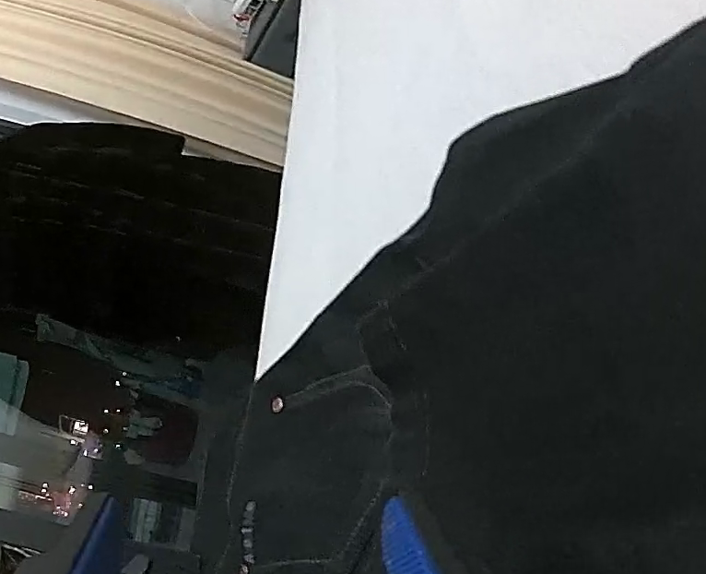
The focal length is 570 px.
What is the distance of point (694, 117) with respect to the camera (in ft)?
0.40

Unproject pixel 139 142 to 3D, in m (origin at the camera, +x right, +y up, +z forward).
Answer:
(-0.513, 0.369, 1.311)

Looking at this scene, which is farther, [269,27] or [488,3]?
[269,27]

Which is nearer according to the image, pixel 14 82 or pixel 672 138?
pixel 672 138

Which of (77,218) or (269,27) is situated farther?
(269,27)

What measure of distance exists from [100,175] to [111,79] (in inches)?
23.10

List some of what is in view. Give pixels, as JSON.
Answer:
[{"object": "pants", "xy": [662, 361]}]

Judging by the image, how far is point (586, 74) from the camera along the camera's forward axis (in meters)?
0.22

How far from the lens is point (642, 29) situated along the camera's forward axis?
0.628 feet

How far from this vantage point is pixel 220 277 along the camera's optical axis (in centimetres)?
123.7

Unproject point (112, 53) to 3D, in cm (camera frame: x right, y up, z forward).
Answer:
(-74.7, 78.9, 164.2)

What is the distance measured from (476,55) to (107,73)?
1.64 meters

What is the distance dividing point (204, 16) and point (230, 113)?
24.87 inches

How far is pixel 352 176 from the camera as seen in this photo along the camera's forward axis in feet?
1.37

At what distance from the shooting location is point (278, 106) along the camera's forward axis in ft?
6.22

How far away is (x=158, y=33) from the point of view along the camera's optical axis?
1768 millimetres

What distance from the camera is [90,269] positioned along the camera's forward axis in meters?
1.15

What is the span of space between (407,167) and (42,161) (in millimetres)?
1144
